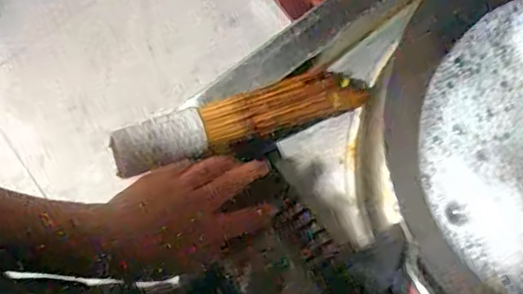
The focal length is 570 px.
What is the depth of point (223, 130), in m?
0.600
